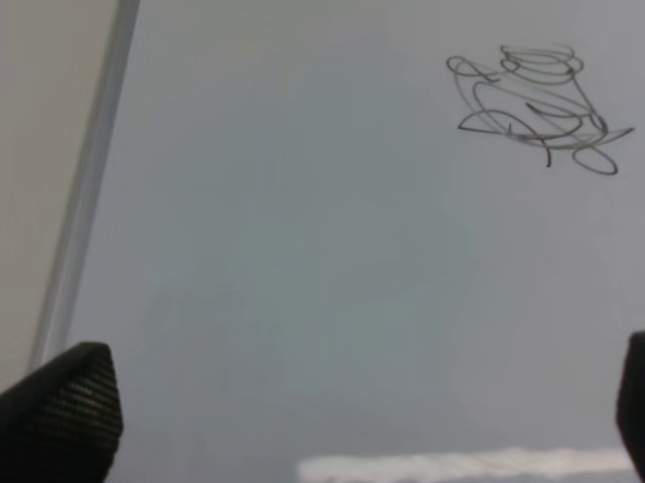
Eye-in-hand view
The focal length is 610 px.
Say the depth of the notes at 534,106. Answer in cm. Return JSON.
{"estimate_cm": 46.2}
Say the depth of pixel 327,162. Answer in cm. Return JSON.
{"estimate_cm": 43.9}
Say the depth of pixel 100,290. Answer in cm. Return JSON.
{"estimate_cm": 38.3}
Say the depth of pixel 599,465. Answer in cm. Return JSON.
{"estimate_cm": 30.9}
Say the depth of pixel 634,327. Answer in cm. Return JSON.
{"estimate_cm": 35.7}
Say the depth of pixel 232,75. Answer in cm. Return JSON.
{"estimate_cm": 48.8}
